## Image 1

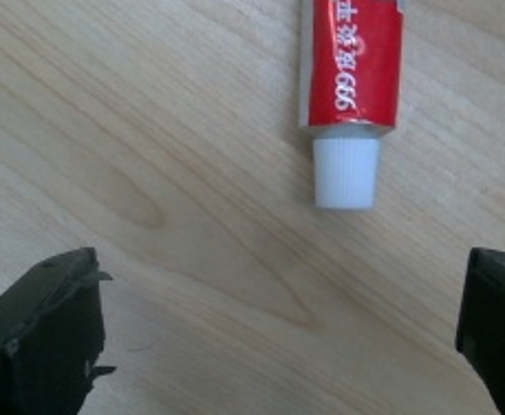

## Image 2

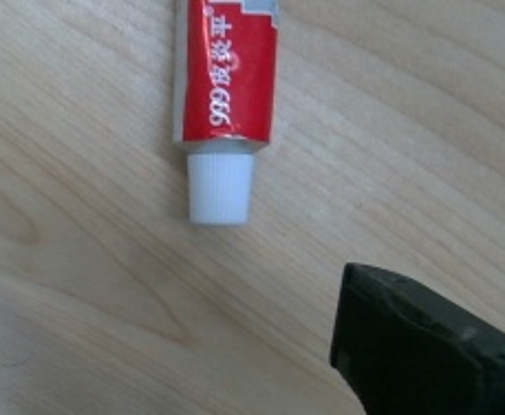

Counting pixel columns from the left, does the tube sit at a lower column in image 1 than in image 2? no
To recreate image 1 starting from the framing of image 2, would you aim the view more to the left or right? left
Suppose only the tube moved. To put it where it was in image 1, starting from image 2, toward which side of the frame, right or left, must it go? right
